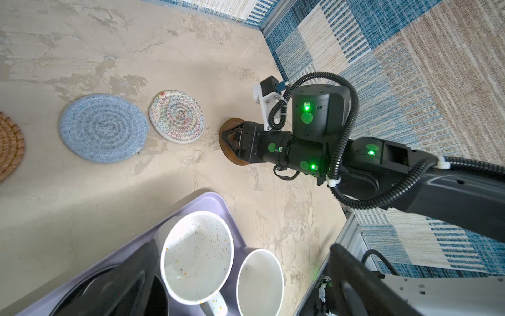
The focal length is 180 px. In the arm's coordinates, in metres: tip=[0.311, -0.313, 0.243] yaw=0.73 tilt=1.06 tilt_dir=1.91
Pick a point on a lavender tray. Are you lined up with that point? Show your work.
Lavender tray: at (209, 202)
Spot straight below the gripper: (153, 252)
Error right in the picture ≈ 0.079 m
Error up in the picture ≈ 0.077 m
Picture right, in the arm's axes = (cos(yaw), sin(yaw)) = (cos(0.73), sin(0.73)) = (0.745, 0.667)
Picture up, in the arm's axes = (-sin(yaw), cos(yaw)) = (-0.667, 0.745)
Move = error right × picture right + error up × picture up = 0.079 × (0.745, 0.667) + 0.077 × (-0.667, 0.745) = (0.007, 0.110) m
Target = tip + move = (0.311, -0.313) + (0.007, 0.110) = (0.318, -0.203) m
Length of the move = √(0.007² + 0.110²) = 0.110 m
Lined up (within 0.02 m)? 0.110 ≥ 0.02, so no
